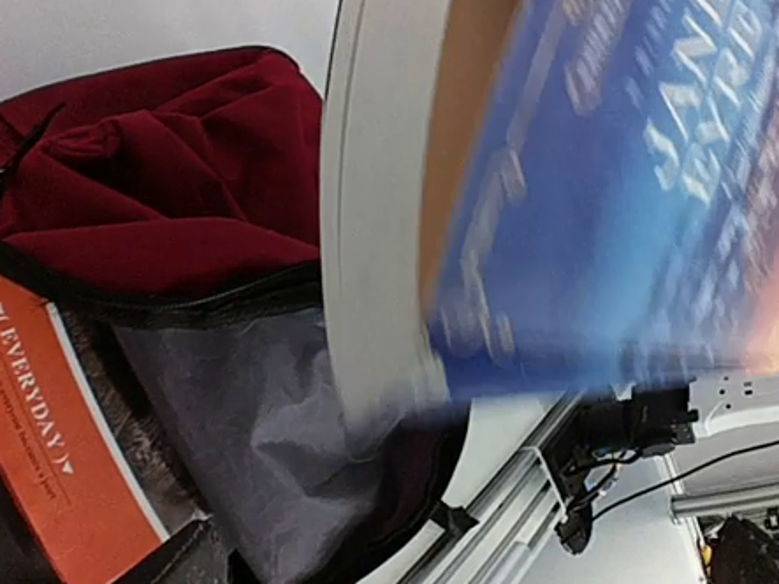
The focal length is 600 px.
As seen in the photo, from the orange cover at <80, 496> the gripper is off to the right.
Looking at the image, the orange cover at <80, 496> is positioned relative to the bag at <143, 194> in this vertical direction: down.
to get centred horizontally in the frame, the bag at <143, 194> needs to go right.
